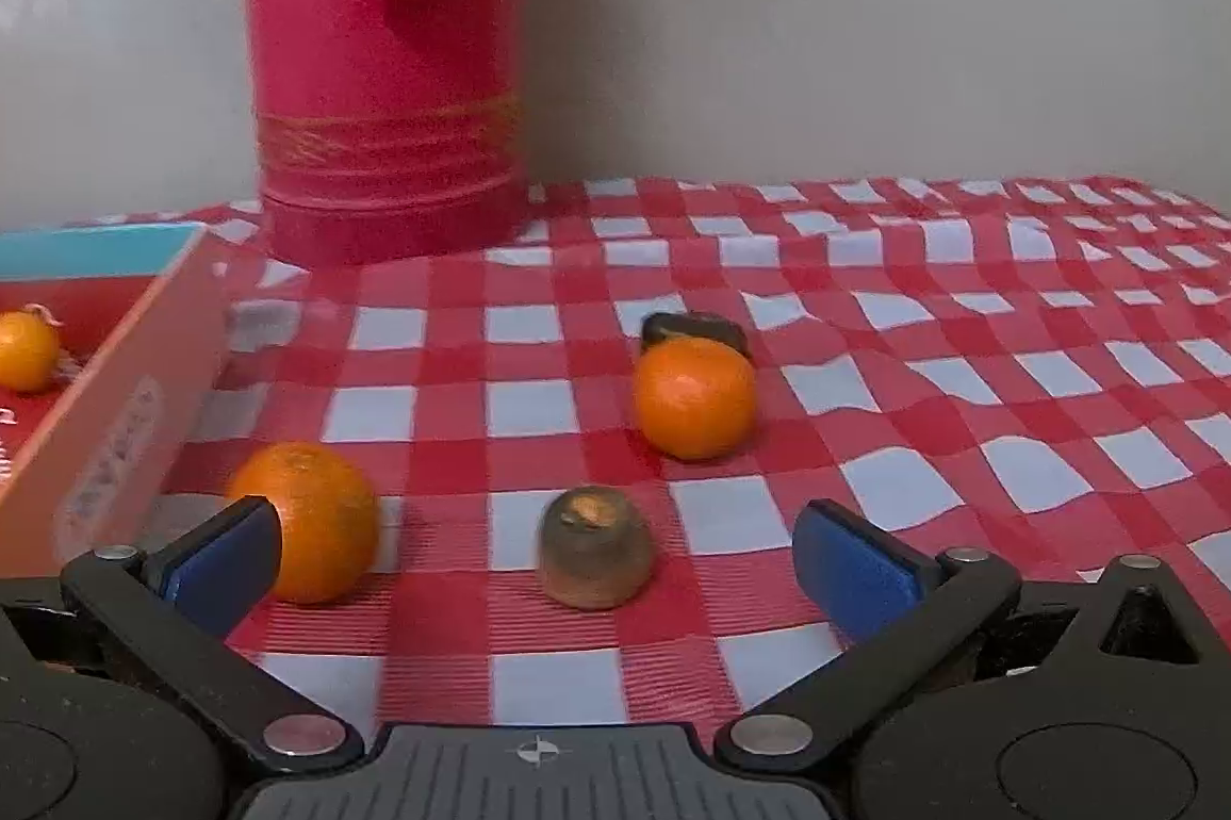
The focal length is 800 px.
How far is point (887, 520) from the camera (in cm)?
21.3
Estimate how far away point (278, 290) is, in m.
0.36
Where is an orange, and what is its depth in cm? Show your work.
Pixel: (323, 498)
Endpoints: (276, 444), (348, 592)
Size in the image = √((348 - 276)² + (592 - 444)²) = 165 px
Actual size ≈ 4.1 cm
Distance = focal length × actual size / size in the image = 800 × 4.1 / 165 = 19.9 cm
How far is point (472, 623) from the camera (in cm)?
18.8
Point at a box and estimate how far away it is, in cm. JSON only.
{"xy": [38, 479], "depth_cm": 15.2}
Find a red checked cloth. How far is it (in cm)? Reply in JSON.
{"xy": [1050, 374], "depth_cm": 28.3}
